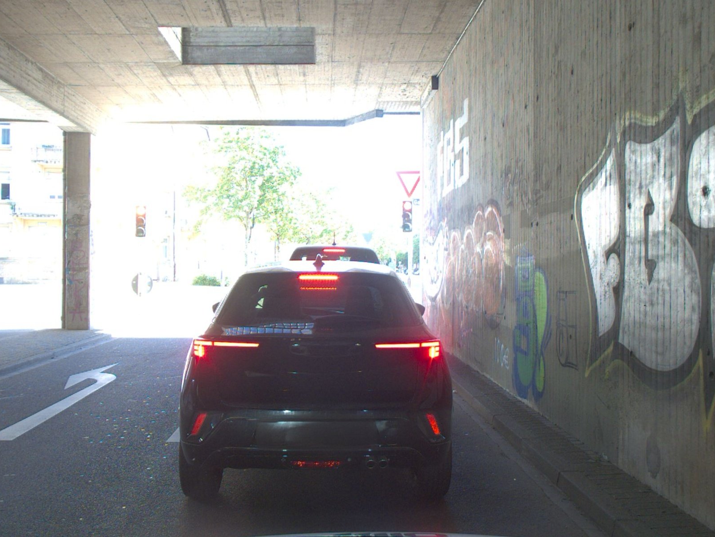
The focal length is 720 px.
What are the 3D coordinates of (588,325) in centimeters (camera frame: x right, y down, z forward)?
(193, 45, 604)

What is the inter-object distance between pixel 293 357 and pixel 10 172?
4836cm

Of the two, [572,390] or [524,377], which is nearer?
[572,390]

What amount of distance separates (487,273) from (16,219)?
1704 inches

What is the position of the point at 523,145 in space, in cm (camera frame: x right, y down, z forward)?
(183, -129, 798)

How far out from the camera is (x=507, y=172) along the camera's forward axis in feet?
28.5

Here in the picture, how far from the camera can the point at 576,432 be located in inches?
248

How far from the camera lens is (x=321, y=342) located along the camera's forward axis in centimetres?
415

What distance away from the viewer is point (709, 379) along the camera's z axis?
417 cm

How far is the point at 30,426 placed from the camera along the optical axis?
263 inches

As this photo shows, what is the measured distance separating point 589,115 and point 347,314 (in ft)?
9.69

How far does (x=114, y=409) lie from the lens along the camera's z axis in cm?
755

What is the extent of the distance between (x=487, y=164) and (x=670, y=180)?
514 cm

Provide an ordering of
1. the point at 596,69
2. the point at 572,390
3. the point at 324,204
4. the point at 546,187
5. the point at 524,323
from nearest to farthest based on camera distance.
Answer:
the point at 596,69 < the point at 572,390 < the point at 546,187 < the point at 524,323 < the point at 324,204

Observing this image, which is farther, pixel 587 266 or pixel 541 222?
pixel 541 222

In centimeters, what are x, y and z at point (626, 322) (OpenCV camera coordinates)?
(196, 37, 529)

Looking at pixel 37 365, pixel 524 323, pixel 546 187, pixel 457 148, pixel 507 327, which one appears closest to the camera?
pixel 546 187

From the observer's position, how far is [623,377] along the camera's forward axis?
5.37m

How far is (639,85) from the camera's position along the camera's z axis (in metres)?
5.05

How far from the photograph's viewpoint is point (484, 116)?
32.5ft

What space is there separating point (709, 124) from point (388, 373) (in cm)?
233

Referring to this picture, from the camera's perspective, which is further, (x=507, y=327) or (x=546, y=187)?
(x=507, y=327)

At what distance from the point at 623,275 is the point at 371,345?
7.13 ft
